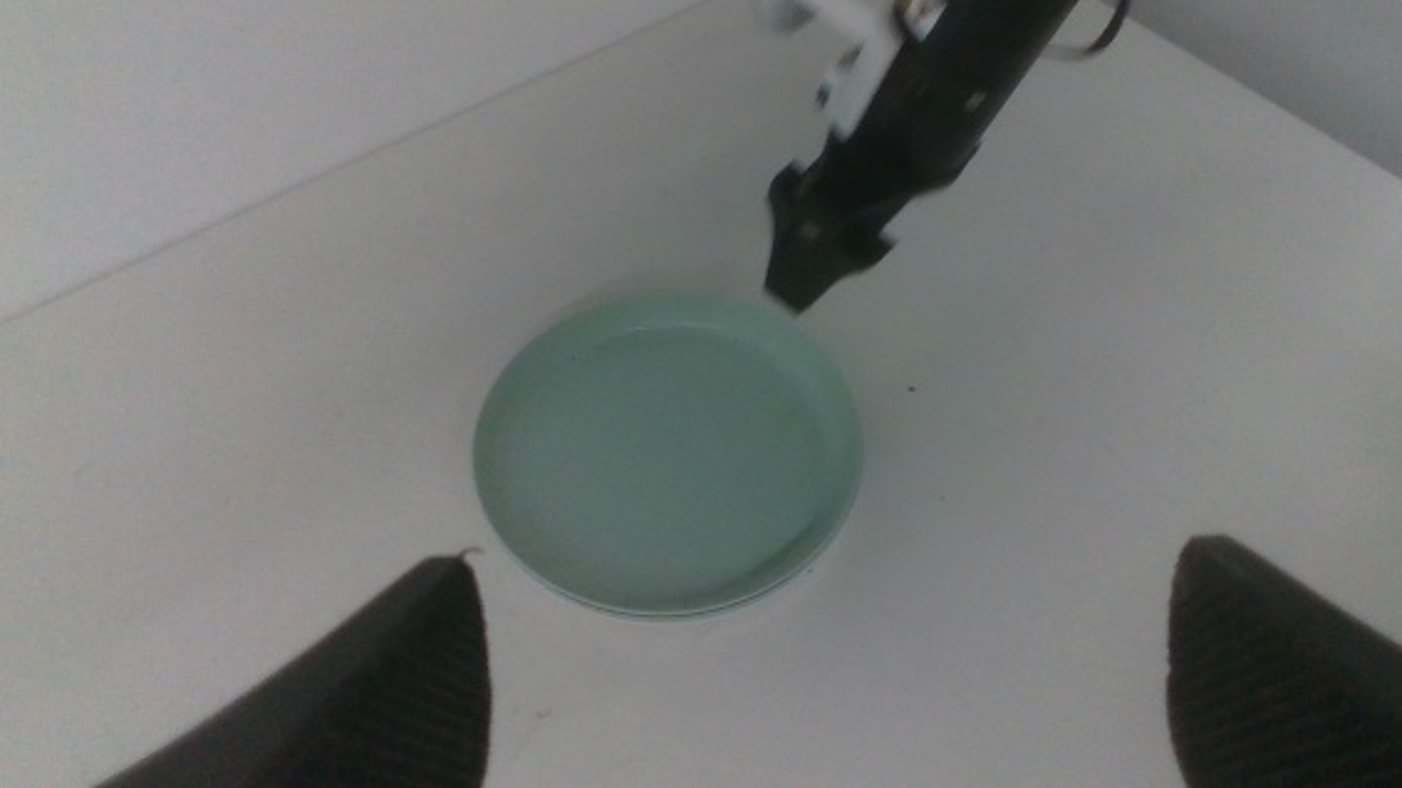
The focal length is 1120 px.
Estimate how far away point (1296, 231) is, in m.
0.681
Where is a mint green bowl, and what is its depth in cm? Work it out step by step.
Location: (667, 452)
Edge pixels: (474, 455), (860, 455)
Size in pixels = 860 - 474 = 386 px
Real size: about 18.7 cm
Depth = focal length * real size / size in pixels = 1120 * 18.7 / 386 = 54.3 cm
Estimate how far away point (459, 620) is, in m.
0.109
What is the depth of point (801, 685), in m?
0.493
